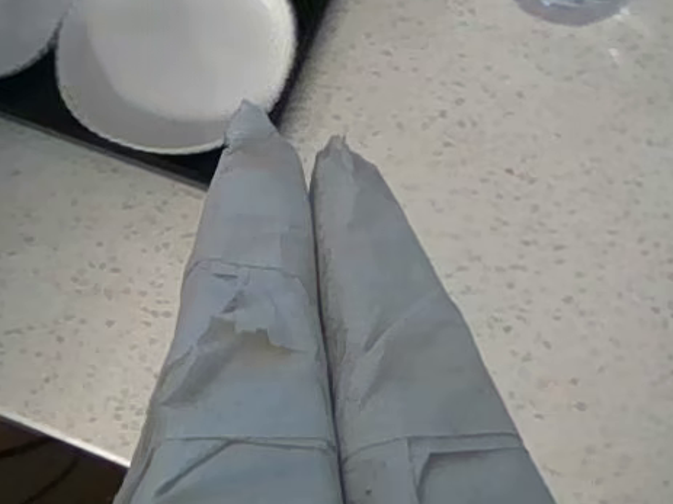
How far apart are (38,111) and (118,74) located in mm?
37

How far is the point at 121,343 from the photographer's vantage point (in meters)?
0.366

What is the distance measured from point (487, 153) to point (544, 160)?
0.073 ft

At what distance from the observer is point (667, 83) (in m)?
0.393

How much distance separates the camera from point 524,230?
0.377 metres

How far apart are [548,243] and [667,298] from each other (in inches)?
1.89

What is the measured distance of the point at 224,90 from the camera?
39.2 cm

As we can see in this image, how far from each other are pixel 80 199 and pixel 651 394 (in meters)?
0.235

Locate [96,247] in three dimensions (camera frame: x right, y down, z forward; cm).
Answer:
(-9.9, -0.2, 37.5)

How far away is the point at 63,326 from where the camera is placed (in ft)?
1.203

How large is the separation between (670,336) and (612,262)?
0.112 ft

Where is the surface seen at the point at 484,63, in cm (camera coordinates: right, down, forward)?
(6.0, -7.8, 39.6)

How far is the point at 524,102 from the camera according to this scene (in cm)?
39.1

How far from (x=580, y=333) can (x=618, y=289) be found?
0.074ft

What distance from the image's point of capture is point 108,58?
39.2cm

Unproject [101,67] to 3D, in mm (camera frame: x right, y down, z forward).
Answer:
(-101, -79, 391)

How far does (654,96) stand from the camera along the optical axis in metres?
0.392

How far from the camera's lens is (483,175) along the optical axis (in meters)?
0.383
